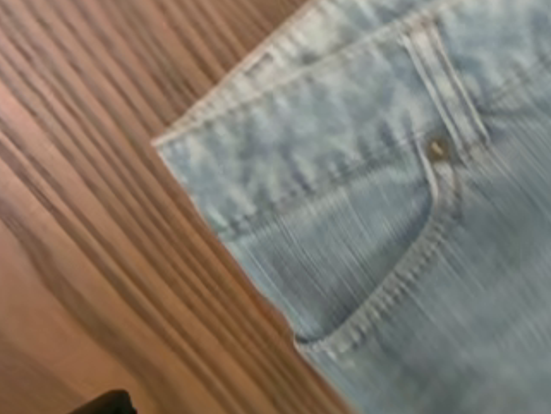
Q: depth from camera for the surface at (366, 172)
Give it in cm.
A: 20.4 centimeters
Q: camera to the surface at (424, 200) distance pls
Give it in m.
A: 0.207 meters
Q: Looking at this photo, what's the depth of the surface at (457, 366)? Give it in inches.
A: 8.9 inches
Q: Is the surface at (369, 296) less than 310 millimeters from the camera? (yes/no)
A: yes
